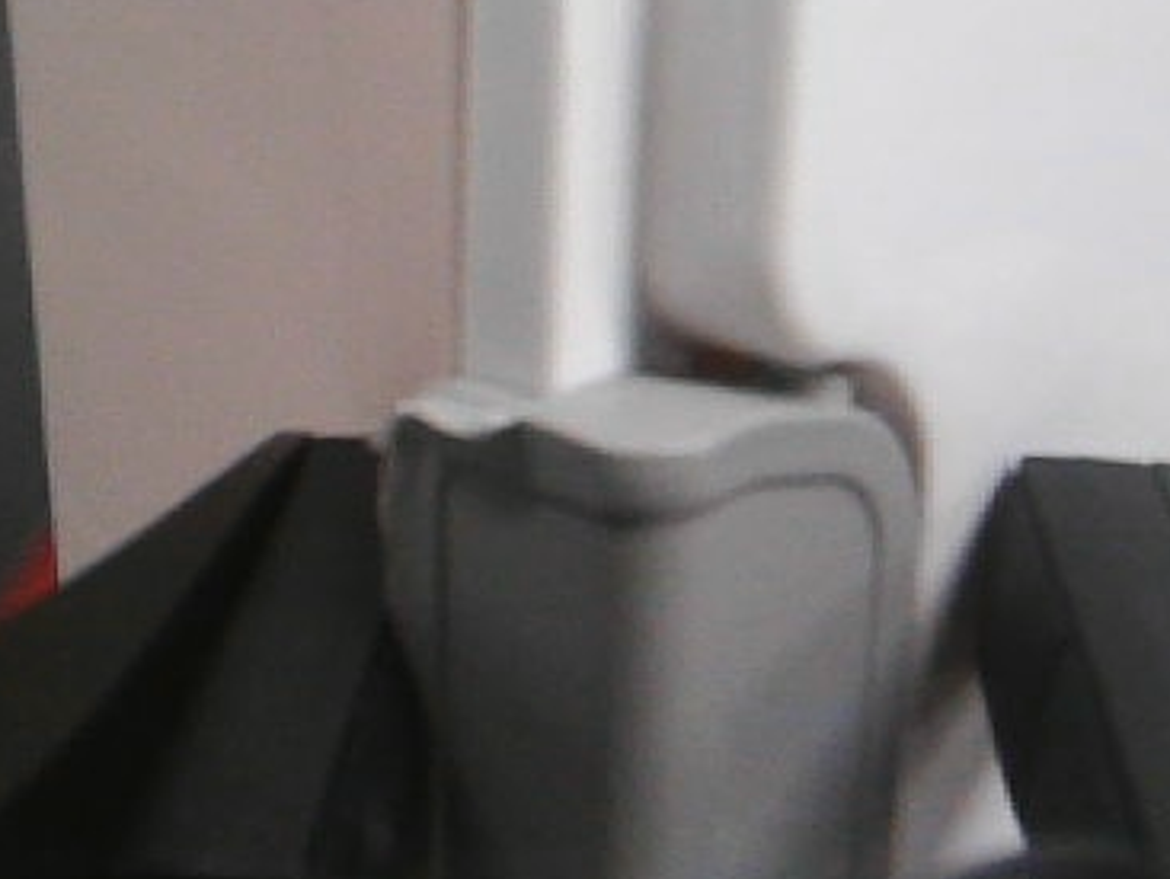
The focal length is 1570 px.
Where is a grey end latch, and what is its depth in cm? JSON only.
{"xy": [653, 573], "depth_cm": 8.7}
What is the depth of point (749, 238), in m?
0.096
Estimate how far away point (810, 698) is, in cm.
9.8
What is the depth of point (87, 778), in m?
0.075
